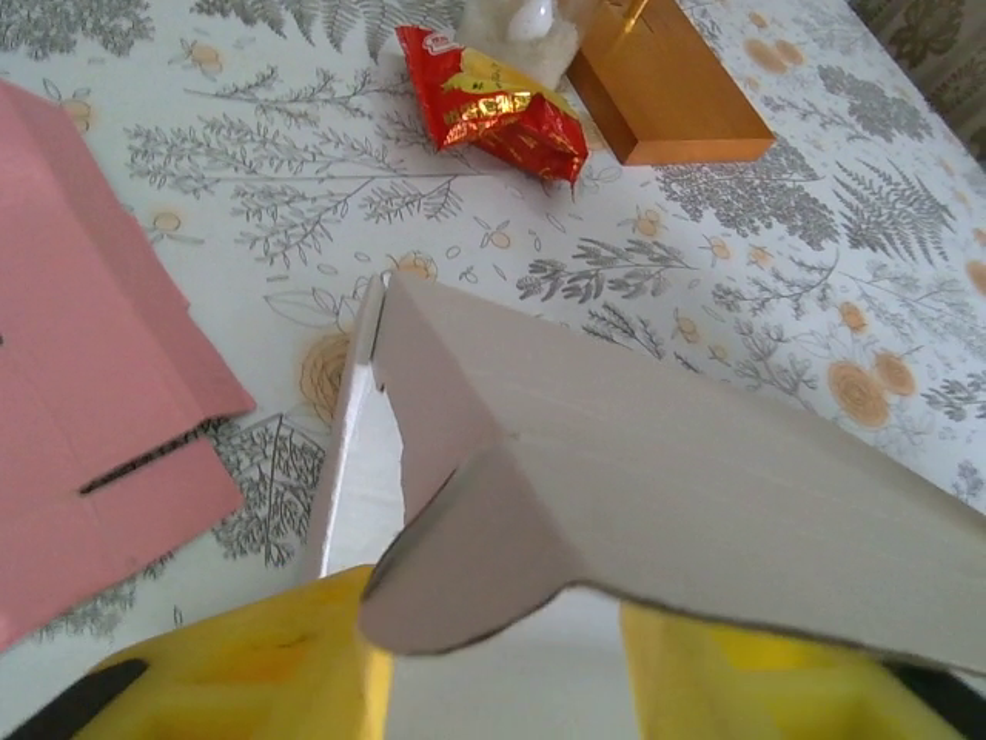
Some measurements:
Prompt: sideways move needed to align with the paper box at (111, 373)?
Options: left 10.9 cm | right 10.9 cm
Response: left 10.9 cm

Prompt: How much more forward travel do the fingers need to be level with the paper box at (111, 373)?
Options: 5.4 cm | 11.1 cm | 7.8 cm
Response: 7.8 cm

